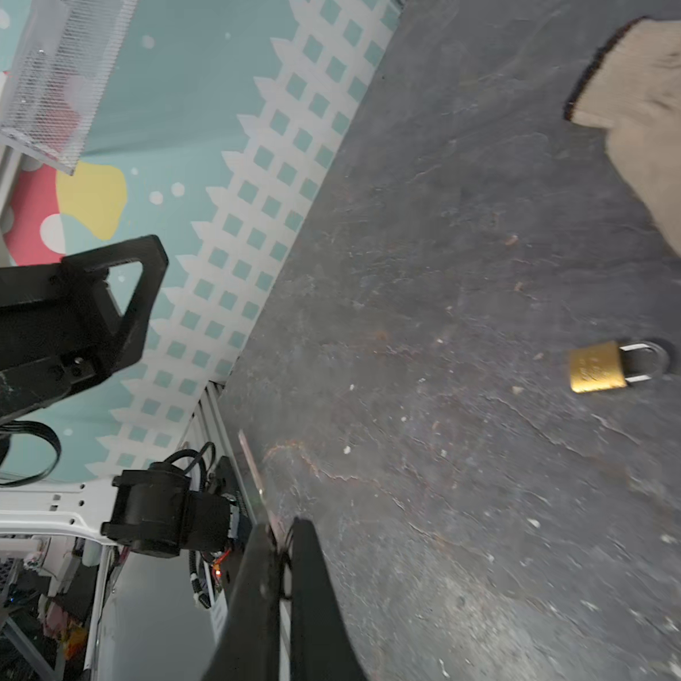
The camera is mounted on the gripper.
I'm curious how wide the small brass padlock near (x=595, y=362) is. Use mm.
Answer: 24 mm
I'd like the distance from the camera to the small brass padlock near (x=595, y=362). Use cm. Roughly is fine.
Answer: 22 cm
